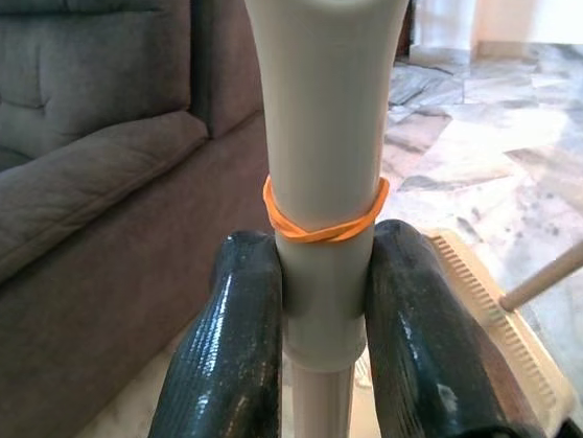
the broom handle at (324, 175) depth estimate: 0.07 m
point (191, 52) depth estimate: 0.84 m
distance camera to point (29, 100): 0.93 m
3D dist point (325, 256) to point (382, 54): 0.04 m
point (469, 205) observed depth: 1.32 m
